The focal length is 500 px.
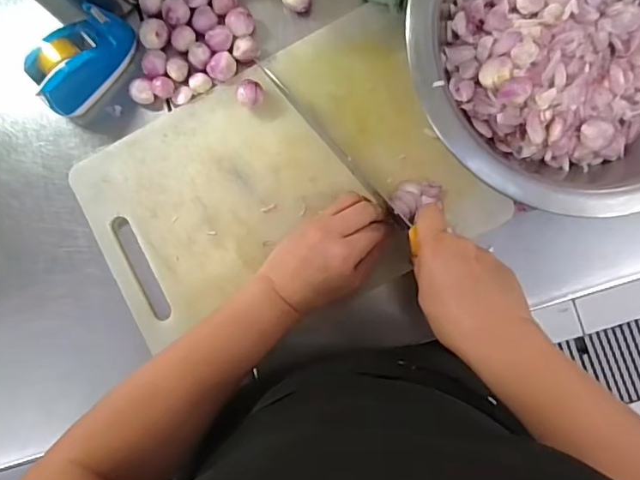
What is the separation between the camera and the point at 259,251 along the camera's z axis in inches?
19.96

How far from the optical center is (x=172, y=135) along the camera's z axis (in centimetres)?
50.8

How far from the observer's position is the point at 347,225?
1.434ft

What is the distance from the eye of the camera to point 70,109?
19.52 inches

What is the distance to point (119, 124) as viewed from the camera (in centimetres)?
52.3

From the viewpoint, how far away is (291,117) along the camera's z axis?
19.93 inches

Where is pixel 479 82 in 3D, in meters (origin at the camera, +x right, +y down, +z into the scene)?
(0.142, -0.142, 0.459)

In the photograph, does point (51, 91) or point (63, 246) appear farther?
point (63, 246)

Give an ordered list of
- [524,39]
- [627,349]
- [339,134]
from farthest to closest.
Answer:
[627,349]
[339,134]
[524,39]

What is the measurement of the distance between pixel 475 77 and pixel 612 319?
116.5 cm

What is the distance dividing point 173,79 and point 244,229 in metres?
0.17

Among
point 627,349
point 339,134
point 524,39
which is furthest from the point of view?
point 627,349

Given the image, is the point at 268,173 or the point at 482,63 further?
the point at 268,173

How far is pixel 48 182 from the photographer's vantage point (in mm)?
514

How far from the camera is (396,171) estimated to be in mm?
507

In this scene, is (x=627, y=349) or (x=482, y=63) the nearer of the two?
(x=482, y=63)

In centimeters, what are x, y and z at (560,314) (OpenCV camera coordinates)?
(64.2, 19.9, 139.5)

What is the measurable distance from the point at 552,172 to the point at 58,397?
22.32 inches

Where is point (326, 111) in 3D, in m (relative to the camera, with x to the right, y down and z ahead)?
(0.005, -0.131, 0.506)

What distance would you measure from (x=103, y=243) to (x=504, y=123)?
0.41 m

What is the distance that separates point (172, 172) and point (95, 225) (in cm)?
9.9

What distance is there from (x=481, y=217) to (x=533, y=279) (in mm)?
80

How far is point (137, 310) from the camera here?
502 millimetres
